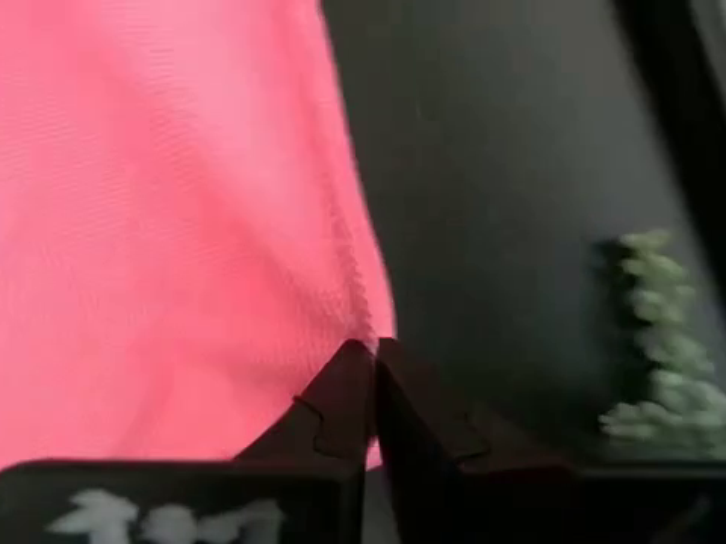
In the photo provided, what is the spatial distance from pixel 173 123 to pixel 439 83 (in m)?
0.102

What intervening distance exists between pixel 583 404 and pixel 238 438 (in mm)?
135

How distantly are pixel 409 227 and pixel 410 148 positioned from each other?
1.15 inches

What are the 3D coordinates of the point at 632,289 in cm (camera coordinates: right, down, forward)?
(11.2, 0.7, 21.3)

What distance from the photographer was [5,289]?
125mm

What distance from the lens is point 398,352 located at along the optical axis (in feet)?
0.321

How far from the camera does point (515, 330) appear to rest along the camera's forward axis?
0.618ft

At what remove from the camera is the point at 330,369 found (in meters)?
0.086

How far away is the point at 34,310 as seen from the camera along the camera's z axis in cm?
12.7

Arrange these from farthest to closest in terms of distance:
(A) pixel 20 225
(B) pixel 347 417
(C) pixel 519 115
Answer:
1. (C) pixel 519 115
2. (A) pixel 20 225
3. (B) pixel 347 417

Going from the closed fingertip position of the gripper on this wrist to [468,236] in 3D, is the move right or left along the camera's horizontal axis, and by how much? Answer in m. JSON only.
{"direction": "right", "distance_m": 0.037}

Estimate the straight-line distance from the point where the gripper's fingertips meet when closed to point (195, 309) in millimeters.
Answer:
58

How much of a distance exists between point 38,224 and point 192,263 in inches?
1.72

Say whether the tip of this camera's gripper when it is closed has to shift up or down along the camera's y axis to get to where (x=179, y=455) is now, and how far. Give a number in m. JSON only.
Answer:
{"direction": "down", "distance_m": 0.034}

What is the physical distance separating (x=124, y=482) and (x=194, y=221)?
113mm

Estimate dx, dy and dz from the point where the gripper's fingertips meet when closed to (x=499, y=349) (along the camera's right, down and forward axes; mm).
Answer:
(49, 10, 75)

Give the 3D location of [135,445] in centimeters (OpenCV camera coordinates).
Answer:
(-6.5, 5.0, 13.3)

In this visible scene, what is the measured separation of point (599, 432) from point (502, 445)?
0.160 meters

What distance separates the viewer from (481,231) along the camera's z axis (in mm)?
188

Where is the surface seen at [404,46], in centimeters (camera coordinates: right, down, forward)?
(1.5, -8.4, 18.4)

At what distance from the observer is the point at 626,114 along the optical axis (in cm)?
22.5

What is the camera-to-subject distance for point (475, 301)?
18.3cm

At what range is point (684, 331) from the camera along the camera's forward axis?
0.723 feet

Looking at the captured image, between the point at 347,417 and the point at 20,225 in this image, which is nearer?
the point at 347,417

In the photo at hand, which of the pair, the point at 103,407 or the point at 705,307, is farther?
the point at 705,307

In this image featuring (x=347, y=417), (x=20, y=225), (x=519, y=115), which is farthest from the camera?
(x=519, y=115)

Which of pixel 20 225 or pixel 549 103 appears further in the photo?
pixel 549 103
